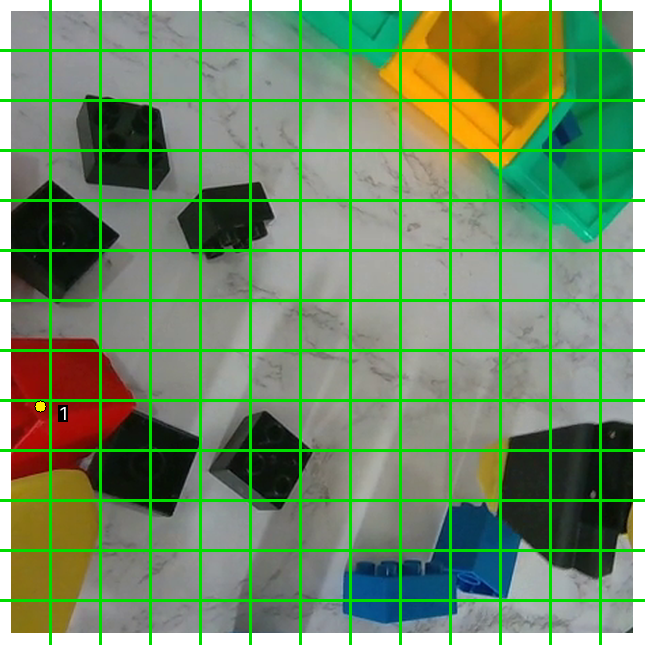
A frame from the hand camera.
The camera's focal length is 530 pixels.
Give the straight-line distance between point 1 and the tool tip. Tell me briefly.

Around 11 cm to point 1.

